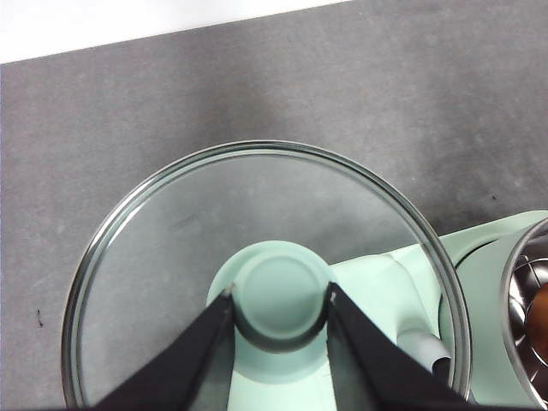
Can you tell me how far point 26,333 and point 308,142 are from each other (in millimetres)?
321

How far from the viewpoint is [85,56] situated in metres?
0.434

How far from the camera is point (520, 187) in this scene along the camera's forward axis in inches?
16.57

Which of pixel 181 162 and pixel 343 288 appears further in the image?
pixel 343 288

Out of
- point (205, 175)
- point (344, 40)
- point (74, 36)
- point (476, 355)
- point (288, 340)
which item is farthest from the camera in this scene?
point (344, 40)

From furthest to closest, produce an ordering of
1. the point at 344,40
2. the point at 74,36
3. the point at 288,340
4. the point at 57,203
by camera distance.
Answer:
the point at 344,40 > the point at 74,36 > the point at 57,203 > the point at 288,340

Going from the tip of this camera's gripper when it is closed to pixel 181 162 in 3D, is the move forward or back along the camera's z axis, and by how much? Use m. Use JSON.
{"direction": "forward", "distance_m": 0.043}

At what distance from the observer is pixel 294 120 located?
42.8 cm

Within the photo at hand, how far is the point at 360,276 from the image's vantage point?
291mm

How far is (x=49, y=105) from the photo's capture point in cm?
41.2

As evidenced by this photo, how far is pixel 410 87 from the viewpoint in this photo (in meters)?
0.451

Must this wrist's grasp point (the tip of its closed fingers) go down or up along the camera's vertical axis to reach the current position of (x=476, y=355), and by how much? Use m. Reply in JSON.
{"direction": "down", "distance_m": 0.072}

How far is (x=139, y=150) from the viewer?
0.404m

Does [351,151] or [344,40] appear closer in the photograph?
[351,151]

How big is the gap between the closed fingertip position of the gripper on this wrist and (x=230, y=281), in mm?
18

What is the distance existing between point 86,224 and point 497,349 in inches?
13.95

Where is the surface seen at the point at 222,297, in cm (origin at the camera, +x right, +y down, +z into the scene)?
(-1.7, 2.6, 11.1)

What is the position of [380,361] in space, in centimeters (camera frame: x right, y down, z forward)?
(2.0, 3.2, 7.9)

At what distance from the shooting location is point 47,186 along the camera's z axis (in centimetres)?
38.5

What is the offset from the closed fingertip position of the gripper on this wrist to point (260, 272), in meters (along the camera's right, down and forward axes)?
(-0.007, -0.010, -0.009)

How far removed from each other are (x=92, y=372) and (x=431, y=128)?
0.402m

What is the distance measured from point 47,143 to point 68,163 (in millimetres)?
32

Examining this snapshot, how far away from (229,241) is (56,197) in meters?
0.176

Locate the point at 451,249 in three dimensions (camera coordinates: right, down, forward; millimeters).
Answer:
(147, 38, 336)

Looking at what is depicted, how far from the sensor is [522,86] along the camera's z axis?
1.519 feet

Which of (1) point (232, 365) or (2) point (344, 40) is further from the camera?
(2) point (344, 40)

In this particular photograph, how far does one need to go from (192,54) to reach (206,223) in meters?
0.213
